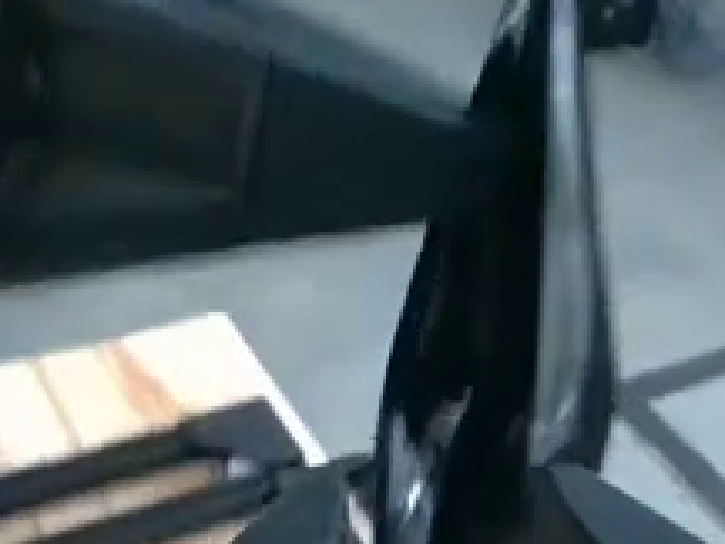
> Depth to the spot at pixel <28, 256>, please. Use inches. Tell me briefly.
About 5.7 in from the camera.
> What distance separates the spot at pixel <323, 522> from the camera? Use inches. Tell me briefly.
About 3.5 in.
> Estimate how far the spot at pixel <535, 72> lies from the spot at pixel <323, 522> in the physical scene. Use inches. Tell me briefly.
About 2.7 in.
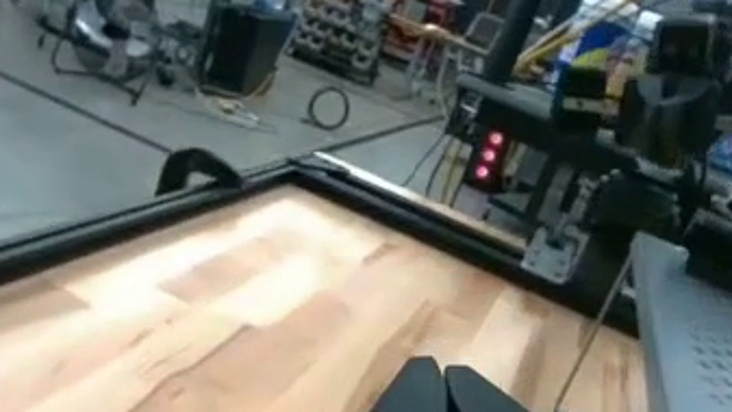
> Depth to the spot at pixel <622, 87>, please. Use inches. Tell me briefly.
About 22.4 in from the camera.
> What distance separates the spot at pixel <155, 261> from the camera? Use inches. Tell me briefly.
About 18.2 in.
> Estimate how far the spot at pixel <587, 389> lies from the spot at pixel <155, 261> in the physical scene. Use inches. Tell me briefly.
About 12.2 in.
